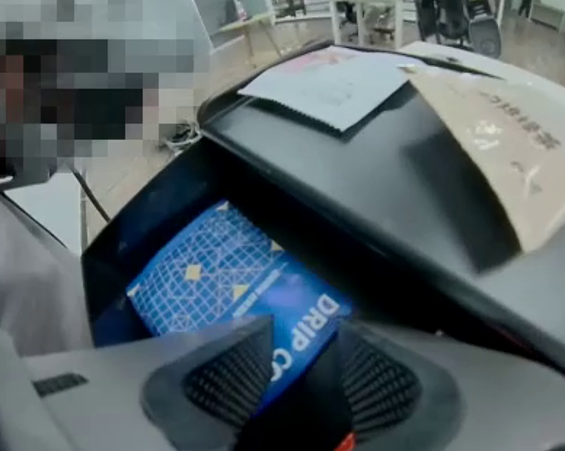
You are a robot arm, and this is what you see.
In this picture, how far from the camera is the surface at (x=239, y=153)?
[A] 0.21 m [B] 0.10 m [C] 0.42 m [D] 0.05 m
B
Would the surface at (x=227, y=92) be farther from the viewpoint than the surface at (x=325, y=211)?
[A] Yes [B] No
A
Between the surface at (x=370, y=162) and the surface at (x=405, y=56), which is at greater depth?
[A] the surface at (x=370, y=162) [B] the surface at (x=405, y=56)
B
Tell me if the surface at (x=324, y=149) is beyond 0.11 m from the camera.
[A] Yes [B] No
B
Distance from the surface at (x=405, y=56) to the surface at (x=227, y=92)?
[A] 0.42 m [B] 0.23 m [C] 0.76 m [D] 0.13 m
D
